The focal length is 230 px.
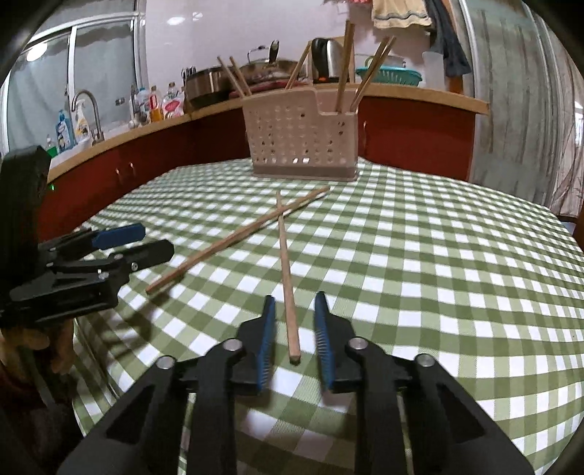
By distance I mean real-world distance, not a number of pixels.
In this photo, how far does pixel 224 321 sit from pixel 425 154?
0.665 m

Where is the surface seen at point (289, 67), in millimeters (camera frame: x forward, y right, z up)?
(766, -17, 803)

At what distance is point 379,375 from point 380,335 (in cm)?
6.1

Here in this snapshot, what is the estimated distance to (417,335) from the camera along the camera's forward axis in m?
0.112

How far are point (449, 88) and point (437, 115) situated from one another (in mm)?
570

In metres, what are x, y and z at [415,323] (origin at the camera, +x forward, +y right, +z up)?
(0.119, 0.075, -0.048)

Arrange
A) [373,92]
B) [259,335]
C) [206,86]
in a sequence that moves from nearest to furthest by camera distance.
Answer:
[259,335], [373,92], [206,86]

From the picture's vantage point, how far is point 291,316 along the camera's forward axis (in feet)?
0.432

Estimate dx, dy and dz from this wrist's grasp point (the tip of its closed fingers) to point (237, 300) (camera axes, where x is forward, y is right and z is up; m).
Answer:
(0.024, -0.041, -0.002)

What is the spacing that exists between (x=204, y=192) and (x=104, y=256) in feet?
0.660

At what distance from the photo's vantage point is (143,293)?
0.165 meters

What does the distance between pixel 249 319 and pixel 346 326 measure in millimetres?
70

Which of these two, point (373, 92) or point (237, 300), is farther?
point (373, 92)

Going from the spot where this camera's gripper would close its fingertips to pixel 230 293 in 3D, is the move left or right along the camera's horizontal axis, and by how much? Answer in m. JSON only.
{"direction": "left", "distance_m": 0.048}

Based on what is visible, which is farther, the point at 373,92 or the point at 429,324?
the point at 373,92

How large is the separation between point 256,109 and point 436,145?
0.513 meters

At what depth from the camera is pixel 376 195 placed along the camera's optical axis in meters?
0.277

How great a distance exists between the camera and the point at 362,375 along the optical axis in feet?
0.214

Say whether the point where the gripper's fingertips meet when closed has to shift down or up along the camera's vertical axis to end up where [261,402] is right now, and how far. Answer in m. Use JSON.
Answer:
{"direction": "down", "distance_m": 0.042}

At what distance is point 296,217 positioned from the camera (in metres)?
0.246

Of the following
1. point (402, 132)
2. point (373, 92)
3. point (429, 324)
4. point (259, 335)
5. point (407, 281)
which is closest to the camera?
point (259, 335)

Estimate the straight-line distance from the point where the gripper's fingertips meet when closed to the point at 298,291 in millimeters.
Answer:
26

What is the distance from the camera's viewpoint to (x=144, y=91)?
953 mm

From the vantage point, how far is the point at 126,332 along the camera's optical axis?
129 mm

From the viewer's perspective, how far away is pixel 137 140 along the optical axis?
641 mm

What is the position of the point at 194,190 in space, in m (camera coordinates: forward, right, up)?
(0.377, -0.183, 0.103)
